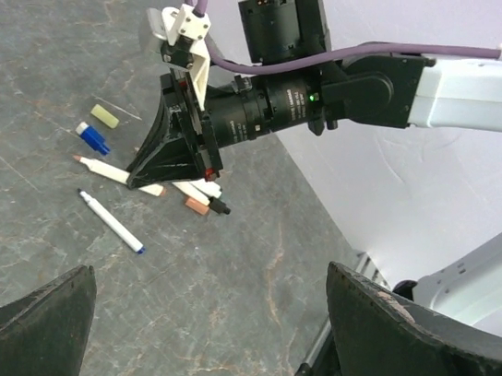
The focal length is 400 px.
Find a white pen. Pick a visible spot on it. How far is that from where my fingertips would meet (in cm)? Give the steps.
Where the fingertips would meet: at (209, 272), depth ≈ 14.9 cm
White pen: at (92, 203), depth ≈ 38.2 cm
Forward = object depth - fingertip depth = 38.2 - 14.9 = 23.3 cm
Right of the fingertips ≈ -11.5 cm
Down from the fingertips ≈ -3.7 cm
Distance = sqrt(forward^2 + right^2 + down^2) = sqrt(23.3^2 + (-11.5)^2 + (-3.7)^2) = 26.2 cm
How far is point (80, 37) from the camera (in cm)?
49.9
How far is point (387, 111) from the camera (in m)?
0.342
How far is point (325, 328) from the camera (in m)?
0.573
